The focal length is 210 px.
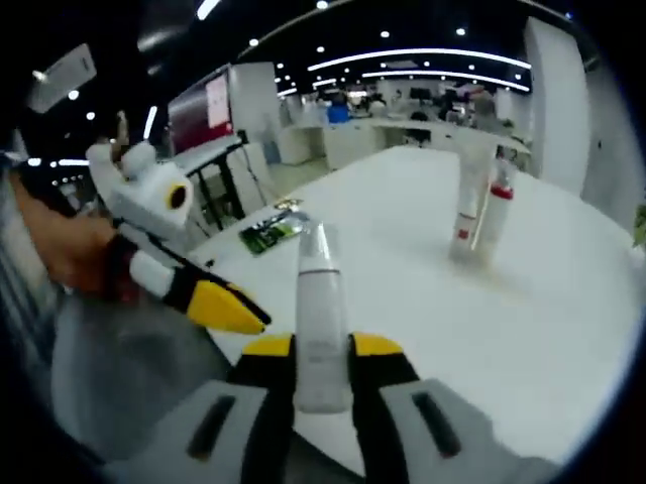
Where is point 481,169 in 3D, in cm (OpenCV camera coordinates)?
(22.3, -9.9, 22.4)

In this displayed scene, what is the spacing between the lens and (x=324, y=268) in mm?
129

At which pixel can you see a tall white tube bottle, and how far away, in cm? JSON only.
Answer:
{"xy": [467, 210], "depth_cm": 24.4}

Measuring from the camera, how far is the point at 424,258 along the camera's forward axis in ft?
1.00

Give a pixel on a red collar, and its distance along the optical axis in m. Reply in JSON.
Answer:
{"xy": [502, 192], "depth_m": 0.204}

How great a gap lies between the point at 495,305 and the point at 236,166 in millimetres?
2053

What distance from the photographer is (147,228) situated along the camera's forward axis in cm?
13.5

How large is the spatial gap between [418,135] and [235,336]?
396.4 cm

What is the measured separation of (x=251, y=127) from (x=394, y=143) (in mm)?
2959

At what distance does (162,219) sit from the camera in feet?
0.47

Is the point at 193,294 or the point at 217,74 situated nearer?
the point at 193,294

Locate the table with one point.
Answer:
(565,333)

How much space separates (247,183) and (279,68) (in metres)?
4.34

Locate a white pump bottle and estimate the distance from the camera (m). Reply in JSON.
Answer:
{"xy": [320, 321], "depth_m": 0.107}

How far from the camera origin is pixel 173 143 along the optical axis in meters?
0.56

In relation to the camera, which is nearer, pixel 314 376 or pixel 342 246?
pixel 314 376

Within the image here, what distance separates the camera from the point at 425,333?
206mm

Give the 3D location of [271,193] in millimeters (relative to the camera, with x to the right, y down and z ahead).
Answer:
(-569, -512, 2198)

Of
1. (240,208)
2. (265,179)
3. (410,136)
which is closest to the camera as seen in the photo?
(240,208)

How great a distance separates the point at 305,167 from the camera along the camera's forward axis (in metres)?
3.46

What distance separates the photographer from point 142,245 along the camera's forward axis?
0.366ft
